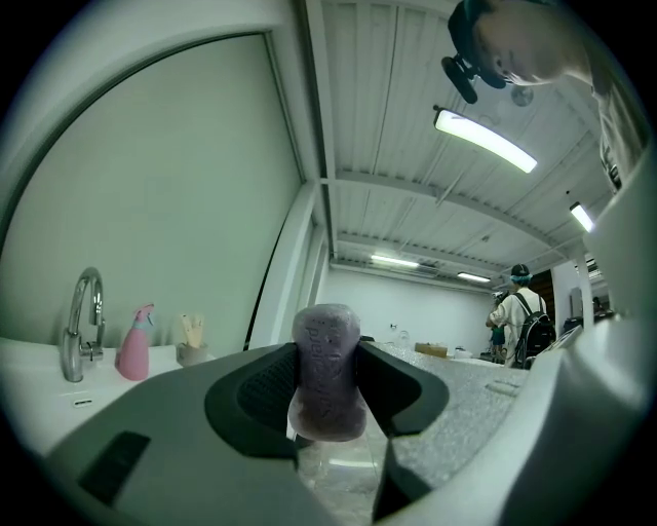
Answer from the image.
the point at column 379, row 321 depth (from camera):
4.56 metres.
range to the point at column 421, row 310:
4.57 metres.
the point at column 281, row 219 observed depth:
1.60 metres.
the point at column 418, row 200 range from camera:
2.25 metres.
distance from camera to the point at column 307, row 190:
1.88 metres.
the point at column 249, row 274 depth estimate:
1.18 metres.
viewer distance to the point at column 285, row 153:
1.33 metres.
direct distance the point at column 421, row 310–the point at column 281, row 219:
5.07 metres.
